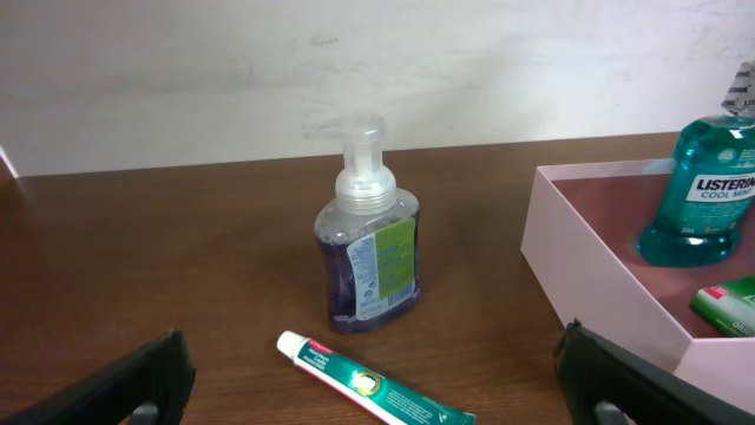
- If the gripper were lined up over the teal mouthwash bottle at <690, 237> but meant to reach the toothpaste tube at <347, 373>, which way should it shift in the image, left or right?
- left
- If you read the photo like a line of English text, does the teal mouthwash bottle at <690, 237> come after or before the middle?
- after
- With scissors working up from the picture's bottom, which of the toothpaste tube or the soap pump bottle at <368, 220> do they reach first?
- the toothpaste tube
